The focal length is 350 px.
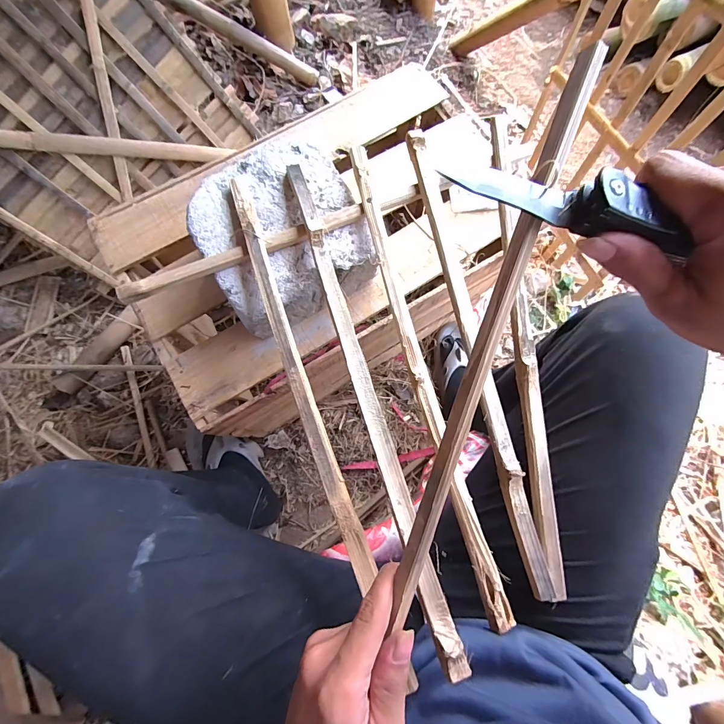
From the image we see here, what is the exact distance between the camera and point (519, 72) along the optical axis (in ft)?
3.55

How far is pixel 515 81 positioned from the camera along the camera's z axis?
1066 millimetres

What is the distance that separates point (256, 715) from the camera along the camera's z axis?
0.29 m

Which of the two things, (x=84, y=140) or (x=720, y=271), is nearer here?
(x=720, y=271)

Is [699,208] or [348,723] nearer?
[699,208]

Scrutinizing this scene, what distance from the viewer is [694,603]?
0.72 metres

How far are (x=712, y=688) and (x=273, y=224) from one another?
1053 mm

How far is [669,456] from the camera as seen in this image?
12.45 inches

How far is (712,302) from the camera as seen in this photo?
16.5 cm

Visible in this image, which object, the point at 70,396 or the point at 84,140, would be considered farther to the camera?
the point at 70,396

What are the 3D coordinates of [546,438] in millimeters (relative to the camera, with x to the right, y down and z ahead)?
(187, 77, 350)

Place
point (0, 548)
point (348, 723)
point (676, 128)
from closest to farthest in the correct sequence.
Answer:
point (348, 723) → point (0, 548) → point (676, 128)

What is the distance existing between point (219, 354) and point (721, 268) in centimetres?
47.7

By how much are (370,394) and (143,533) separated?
23.3cm

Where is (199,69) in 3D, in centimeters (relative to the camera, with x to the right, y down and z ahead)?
(-33.9, -60.9, 71.9)

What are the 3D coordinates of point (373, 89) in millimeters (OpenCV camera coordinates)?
(18, -447, 567)

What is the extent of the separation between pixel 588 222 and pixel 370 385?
0.20 metres

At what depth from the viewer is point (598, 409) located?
329 millimetres

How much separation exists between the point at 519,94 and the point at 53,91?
3.854ft

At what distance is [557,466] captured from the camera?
13.61 inches

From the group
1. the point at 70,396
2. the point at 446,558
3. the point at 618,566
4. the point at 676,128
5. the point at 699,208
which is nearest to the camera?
the point at 699,208

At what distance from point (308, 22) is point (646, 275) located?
1359 millimetres

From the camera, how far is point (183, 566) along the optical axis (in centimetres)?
30.3
